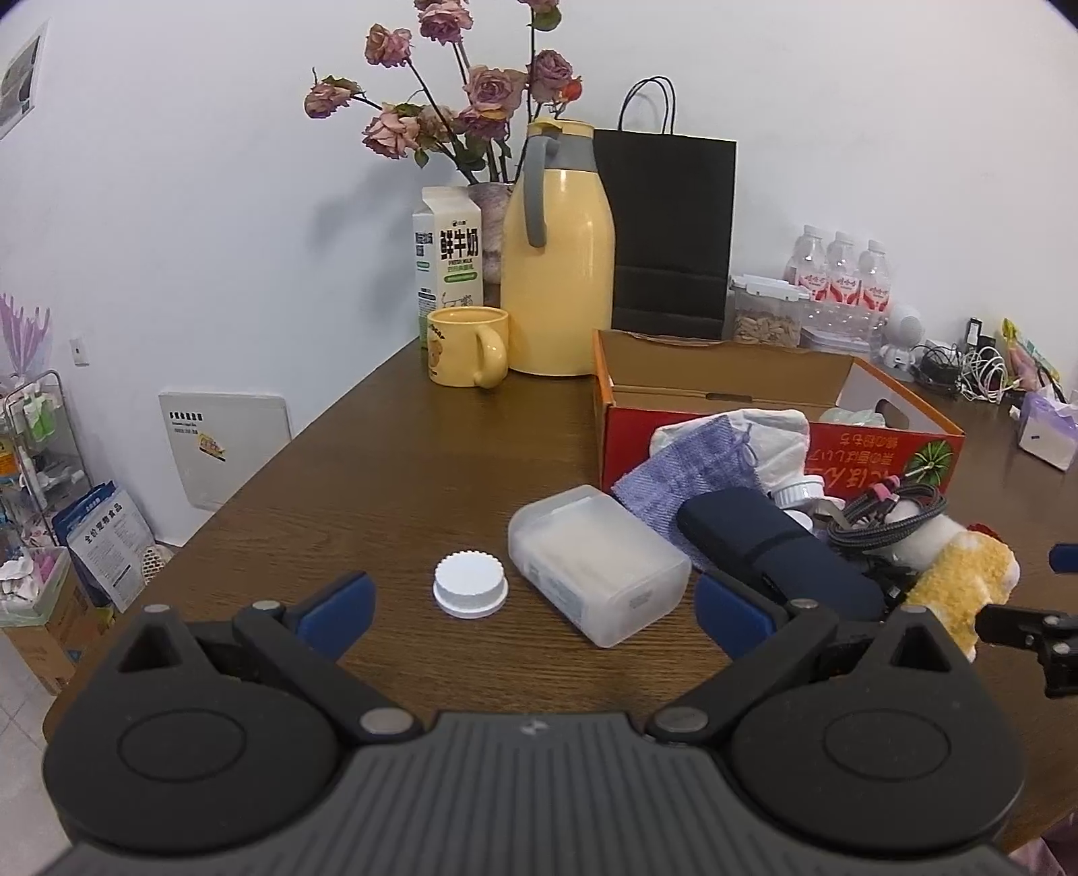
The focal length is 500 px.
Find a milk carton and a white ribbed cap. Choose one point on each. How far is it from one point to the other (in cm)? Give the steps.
Milk carton: pixel (447, 223), depth: about 60.1 cm
White ribbed cap: pixel (469, 579), depth: about 26.1 cm
Difference in the image plane: about 37.2 cm
Depth difference = 60.1 - 26.1 = 34.0 cm
Straight-line distance = sqrt(difference in the image plane^2 + depth difference^2) = sqrt(37.2^2 + 34.0^2) = 50.4 cm
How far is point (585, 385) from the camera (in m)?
0.58
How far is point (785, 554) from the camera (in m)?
0.25
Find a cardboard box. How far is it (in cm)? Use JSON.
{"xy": [653, 381], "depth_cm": 55.2}
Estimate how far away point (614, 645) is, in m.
0.24
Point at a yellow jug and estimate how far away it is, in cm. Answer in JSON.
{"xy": [559, 223], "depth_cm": 52.0}
